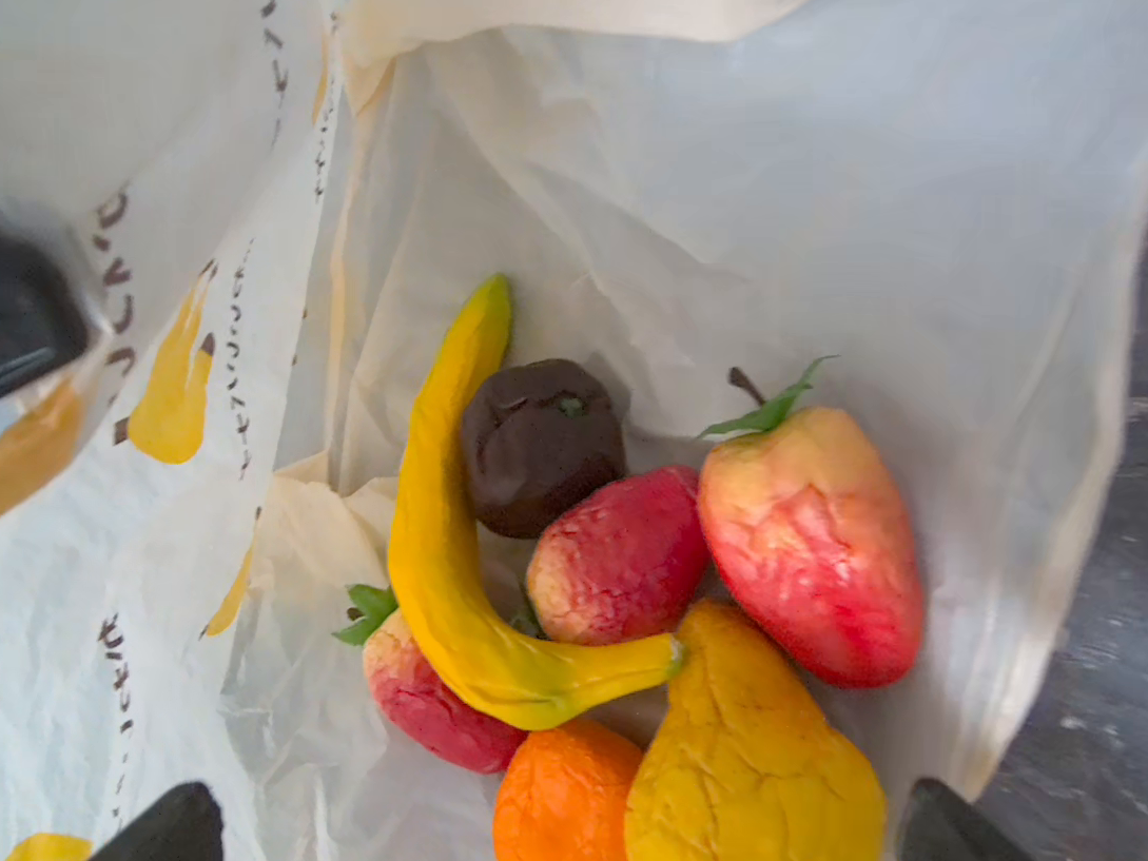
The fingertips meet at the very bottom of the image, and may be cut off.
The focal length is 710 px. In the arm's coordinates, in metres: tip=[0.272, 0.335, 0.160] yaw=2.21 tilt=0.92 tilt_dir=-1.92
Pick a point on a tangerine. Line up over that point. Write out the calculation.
Tangerine: at (565, 832)
Where the gripper would land: (815, 751)
Gap right in the image ≈ -0.079 m
Gap up in the image ≈ -0.028 m
Image right, in the arm's axes = (cos(yaw), sin(yaw)) = (cos(2.21), sin(2.21)) = (-0.597, 0.803)
Image up, in the arm's axes = (-sin(yaw), cos(yaw)) = (-0.803, -0.597)
Move = gap right × image right + gap up × image up = -0.079 × (-0.597, 0.803) + (-0.028) × (-0.803, -0.597) = (0.070, -0.047) m
Goal = tip + move = (0.272, 0.335) + (0.070, -0.047) = (0.342, 0.288) m
Distance to move = √(0.070² + (-0.047)²) = 0.084 m
Lined up to begin with (within 0.02 m)? 0.084 ≥ 0.02, so no
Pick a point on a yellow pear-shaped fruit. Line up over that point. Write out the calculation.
Yellow pear-shaped fruit: at (755, 799)
Where the gripper would land: (815, 751)
Gap right in the image ≈ -0.012 m
Gap up in the image ≈ -0.010 m
Image right, in the arm's axes = (cos(yaw), sin(yaw)) = (cos(2.21), sin(2.21)) = (-0.597, 0.803)
Image up, in the arm's axes = (-sin(yaw), cos(yaw)) = (-0.803, -0.597)
Move = gap right × image right + gap up × image up = -0.012 × (-0.597, 0.803) + (-0.010) × (-0.803, -0.597) = (0.015, -0.004) m
Goal = tip + move = (0.272, 0.335) + (0.015, -0.004) = (0.287, 0.331) m
Distance to move = √(0.015² + (-0.004)²) = 0.016 m
Lined up to begin with (within 0.02 m)? 0.016 < 0.02, so yes
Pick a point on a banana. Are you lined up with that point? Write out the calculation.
Banana: at (442, 569)
Where the gripper would land: (815, 751)
Gap right in the image ≈ -0.117 m
Gap up in the image ≈ 0.047 m
Image right, in the arm's axes = (cos(yaw), sin(yaw)) = (cos(2.21), sin(2.21)) = (-0.597, 0.803)
Image up, in the arm's axes = (-sin(yaw), cos(yaw)) = (-0.803, -0.597)
Move = gap right × image right + gap up × image up = -0.117 × (-0.597, 0.803) + 0.047 × (-0.803, -0.597) = (0.032, -0.122) m
Goal = tip + move = (0.272, 0.335) + (0.032, -0.122) = (0.304, 0.213) m
Distance to move = √(0.032² + (-0.122)²) = 0.126 m
Lined up (within 0.02 m)? 0.126 ≥ 0.02, so no
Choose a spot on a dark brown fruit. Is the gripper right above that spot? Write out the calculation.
Dark brown fruit: at (540, 442)
Where the gripper would land: (815, 751)
Gap right in the image ≈ -0.083 m
Gap up in the image ≈ 0.086 m
Image right, in the arm's axes = (cos(yaw), sin(yaw)) = (cos(2.21), sin(2.21)) = (-0.597, 0.803)
Image up, in the arm's axes = (-sin(yaw), cos(yaw)) = (-0.803, -0.597)
Move = gap right × image right + gap up × image up = -0.083 × (-0.597, 0.803) + 0.086 × (-0.803, -0.597) = (-0.020, -0.118) m
Goal = tip + move = (0.272, 0.335) + (-0.020, -0.118) = (0.252, 0.217) m
Distance to move = √((-0.020)² + (-0.118)²) = 0.120 m
Lined up (within 0.02 m)? 0.120 ≥ 0.02, so no
